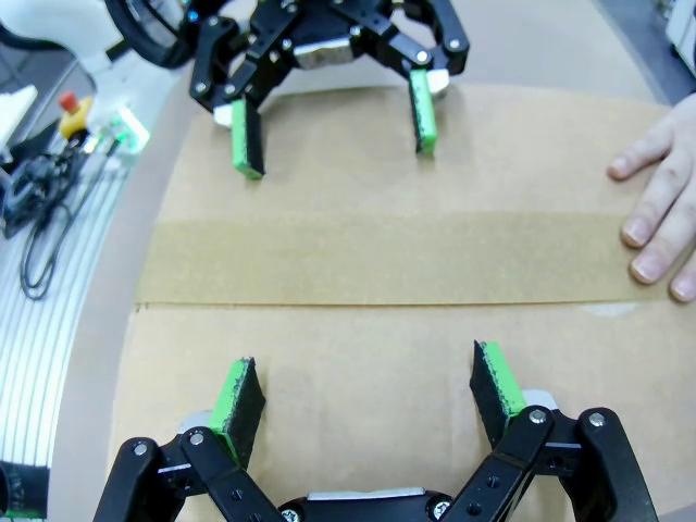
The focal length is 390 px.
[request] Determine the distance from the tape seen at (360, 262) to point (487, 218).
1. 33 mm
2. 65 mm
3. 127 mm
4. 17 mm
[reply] 2. 65 mm
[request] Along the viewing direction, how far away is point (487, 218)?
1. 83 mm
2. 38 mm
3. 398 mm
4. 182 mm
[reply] 4. 182 mm
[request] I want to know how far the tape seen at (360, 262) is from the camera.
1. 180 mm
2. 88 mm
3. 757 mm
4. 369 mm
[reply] 1. 180 mm
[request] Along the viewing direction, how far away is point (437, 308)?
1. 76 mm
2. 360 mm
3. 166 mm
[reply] 3. 166 mm
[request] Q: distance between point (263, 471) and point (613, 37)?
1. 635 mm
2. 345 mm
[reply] 1. 635 mm
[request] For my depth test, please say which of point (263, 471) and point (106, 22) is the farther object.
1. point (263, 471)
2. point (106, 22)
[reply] 2. point (106, 22)
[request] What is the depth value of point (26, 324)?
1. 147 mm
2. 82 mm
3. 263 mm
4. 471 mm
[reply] 4. 471 mm
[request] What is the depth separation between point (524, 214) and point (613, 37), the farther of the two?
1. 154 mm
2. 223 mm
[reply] 2. 223 mm
